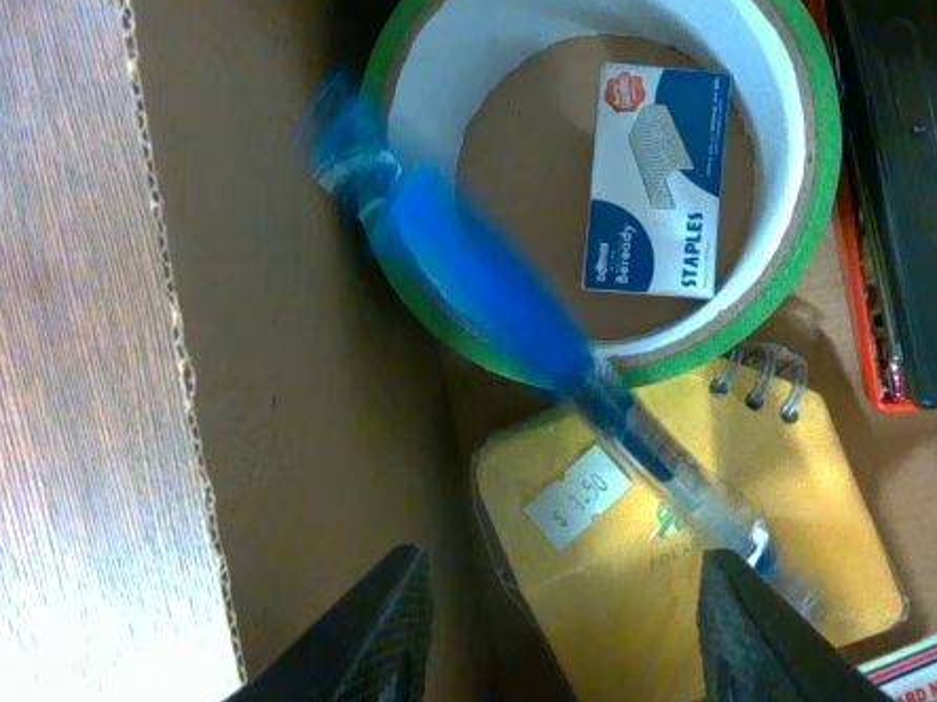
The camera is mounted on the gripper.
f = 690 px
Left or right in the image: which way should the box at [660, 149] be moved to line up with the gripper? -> left
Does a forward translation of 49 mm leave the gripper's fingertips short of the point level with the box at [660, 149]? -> Yes
